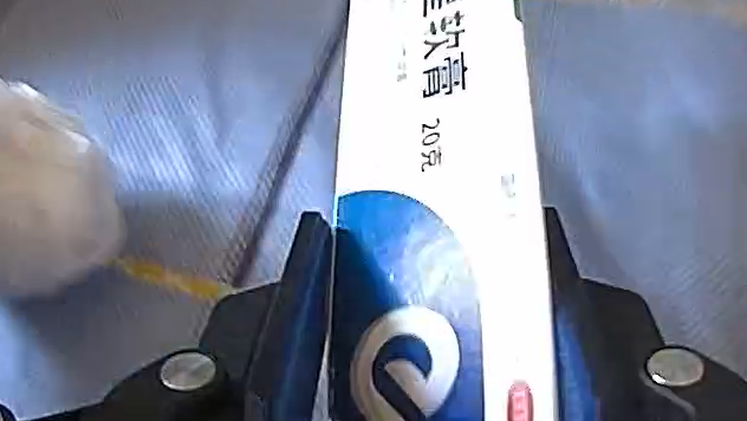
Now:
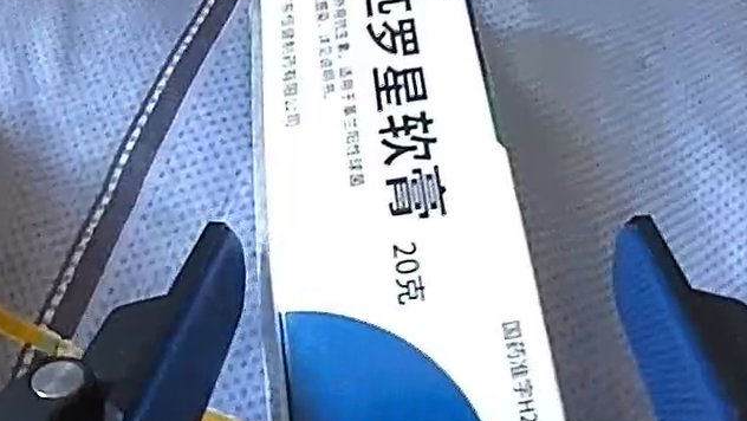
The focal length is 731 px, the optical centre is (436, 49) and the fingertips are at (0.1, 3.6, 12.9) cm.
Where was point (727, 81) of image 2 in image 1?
[680, 84]
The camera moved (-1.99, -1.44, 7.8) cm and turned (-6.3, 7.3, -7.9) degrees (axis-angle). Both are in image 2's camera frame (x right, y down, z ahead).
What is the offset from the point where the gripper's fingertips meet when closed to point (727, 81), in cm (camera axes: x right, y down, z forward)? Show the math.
In image 1: (680, 84)
Lens distortion: noticeable, but triangulation still works here
Corrected for the turn = (680, 84) rotated by (6.3, -7.3, 7.9) degrees = (579, 30)
Disparity in x = 579 - 727 = -148 px
Pixels from centre = 579 - 436 = 143 px
Depth = (focal length · move right - pixels from centre · move ahead) / disparity = (731 · (-1.99) - 143 · 7.8) / (-148) = (-1454.69 - 1115.4) / (-148) = -2570.09 / (-148) = 17.4 cm
Right of the camera ≈ 7.4 cm
Down from the camera ≈ 0.8 cm
From the fingertips = (right, down, depth) - fingertips = (7.4, 0.8, 17.4) - (0.1, 3.6, 12.9) = (7.3, -2.8, 4.5) cm
Between the fingers? no
